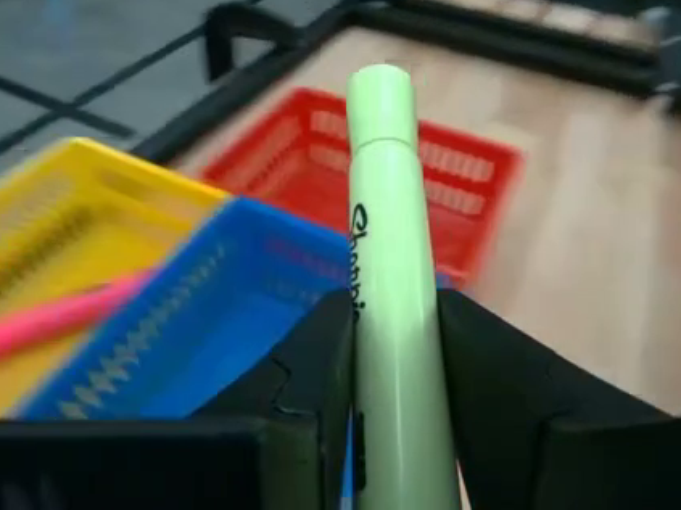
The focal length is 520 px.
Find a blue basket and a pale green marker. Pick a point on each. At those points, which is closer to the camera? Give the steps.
Blue basket: at (210, 309), depth ≈ 25.9 cm
Pale green marker: at (385, 253), depth ≈ 10.1 cm
Depths: 10.1 < 25.9
Closer to the camera: pale green marker
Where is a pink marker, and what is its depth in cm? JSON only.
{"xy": [42, 325], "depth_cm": 25.0}
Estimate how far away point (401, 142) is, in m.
0.118
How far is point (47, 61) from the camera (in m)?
2.159
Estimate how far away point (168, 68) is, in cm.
216.0
